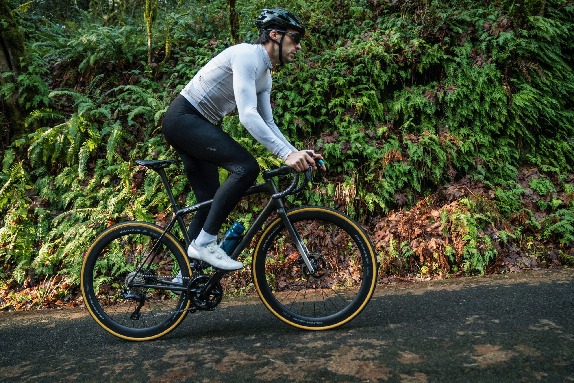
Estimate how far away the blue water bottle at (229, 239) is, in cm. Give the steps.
Endpoints: (241, 223), (223, 250)
Physical size ~ 25.4 cm
Apparent size = sqrt((241 - 223)**2 + (250 - 223)**2) = 32 px
Focal length ~ 360 px
Distance = focal length * physical size / apparent size = 360 * 25.4 / 32 = 285.8 cm
